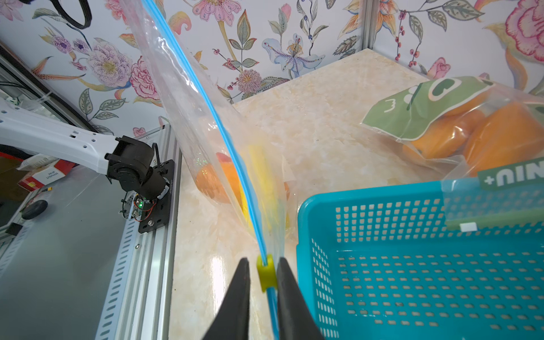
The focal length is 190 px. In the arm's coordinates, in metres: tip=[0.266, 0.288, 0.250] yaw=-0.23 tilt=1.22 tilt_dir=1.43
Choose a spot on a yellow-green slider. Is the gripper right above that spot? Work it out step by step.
Yellow-green slider: at (266, 277)
Where the gripper would land: (267, 271)
Error right in the image: about 0.002 m
Error up in the image: about -0.005 m
Image right, in the arm's axes = (cos(yaw), sin(yaw)) = (cos(-0.23), sin(-0.23)) = (0.974, -0.228)
Image up, in the arm's axes = (-sin(yaw), cos(yaw)) = (0.228, 0.974)
Move = error right * image right + error up * image up = 0.002 * (0.974, -0.228) + (-0.005) * (0.228, 0.974) = (0.001, -0.005) m
Goal = tip + move = (0.266, 0.288) + (0.001, -0.005) = (0.267, 0.283) m
Distance to move = sqrt(0.001^2 + (-0.005)^2) = 0.005 m
Lined up (within 0.02 m)? 0.005 < 0.02, so yes
